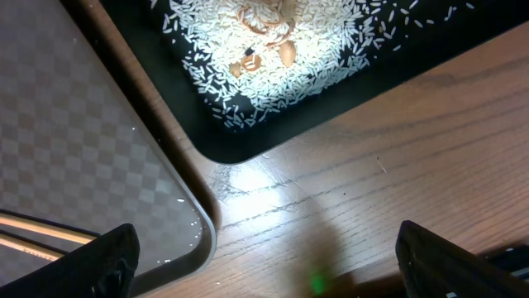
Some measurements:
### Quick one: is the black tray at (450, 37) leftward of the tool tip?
no

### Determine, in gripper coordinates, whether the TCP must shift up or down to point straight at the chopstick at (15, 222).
down

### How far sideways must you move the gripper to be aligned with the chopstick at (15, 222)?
left: 8.7 in

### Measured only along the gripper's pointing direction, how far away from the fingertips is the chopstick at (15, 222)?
4.5 in

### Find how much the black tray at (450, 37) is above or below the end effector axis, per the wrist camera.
up: 2.5 in

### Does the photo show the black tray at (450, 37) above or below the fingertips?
above

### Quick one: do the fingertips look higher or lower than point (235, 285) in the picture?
higher

